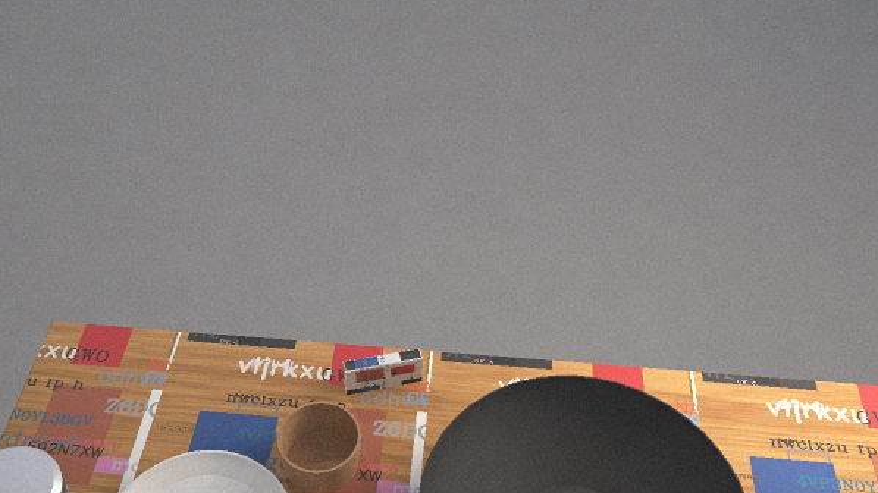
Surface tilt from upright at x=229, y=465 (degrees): 57
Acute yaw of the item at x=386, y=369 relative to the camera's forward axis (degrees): 75
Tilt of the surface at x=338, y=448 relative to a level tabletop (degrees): 0
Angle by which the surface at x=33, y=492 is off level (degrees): 0
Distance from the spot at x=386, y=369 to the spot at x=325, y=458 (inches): 3
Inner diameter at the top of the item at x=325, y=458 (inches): 2
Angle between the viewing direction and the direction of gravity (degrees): 44
